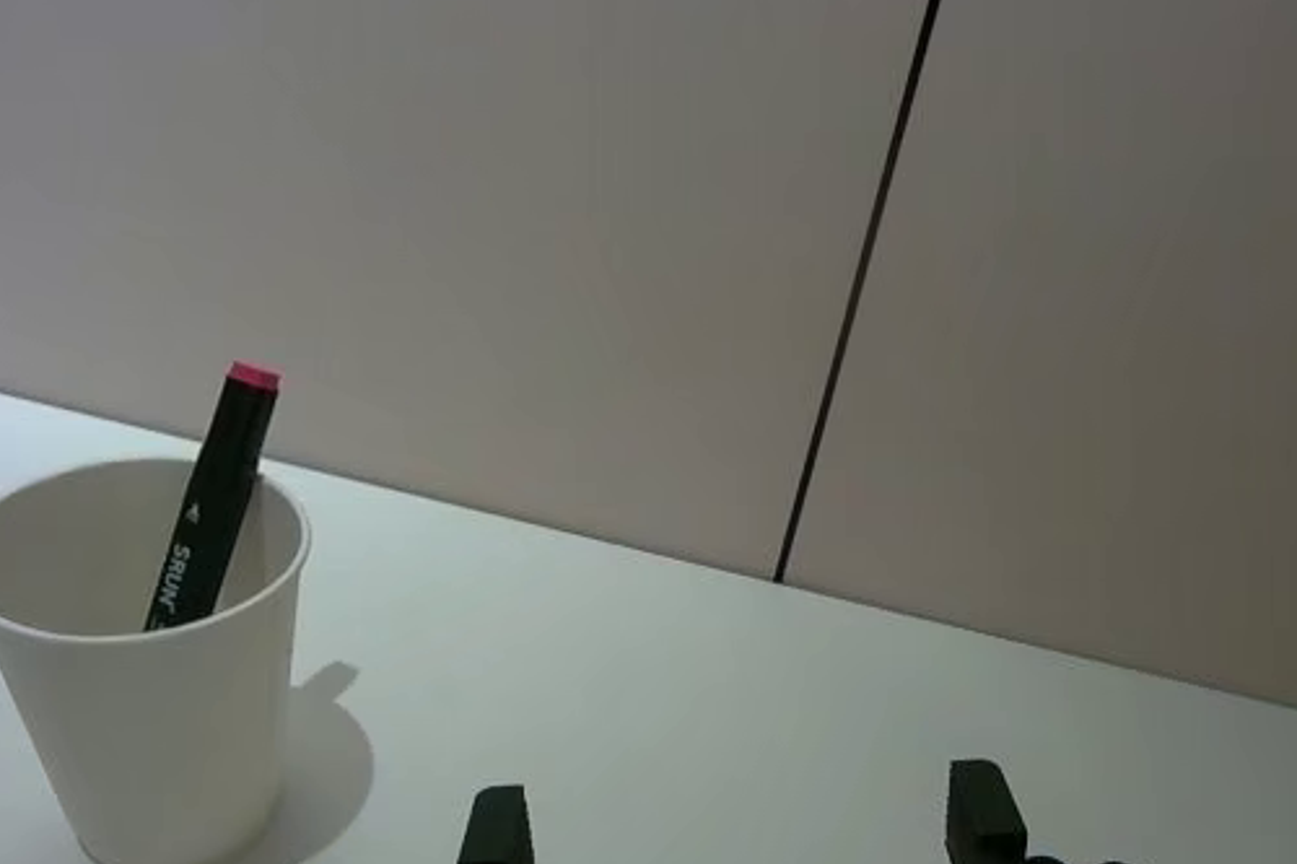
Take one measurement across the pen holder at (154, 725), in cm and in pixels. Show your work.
Real size ≈ 12.9 cm
Edge pixels: (86, 467), (263, 822)
Size in the image = √((263 − 86)² + (822 − 467)²) = 397 px
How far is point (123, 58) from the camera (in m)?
0.431
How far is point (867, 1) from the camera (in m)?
0.375
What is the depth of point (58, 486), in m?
0.302
